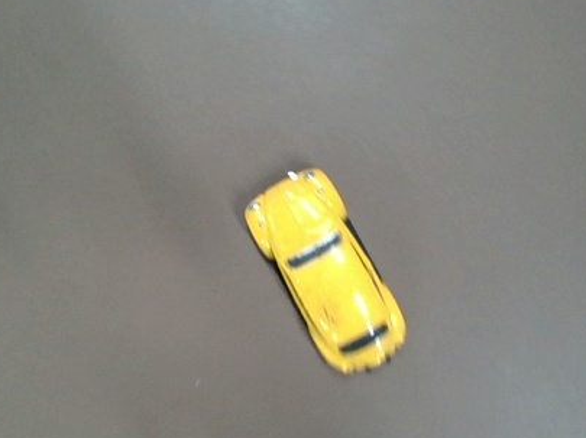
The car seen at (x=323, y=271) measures 4.1 cm across.
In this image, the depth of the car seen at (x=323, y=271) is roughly 26.5 cm.
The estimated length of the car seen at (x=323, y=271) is 10.4 cm.
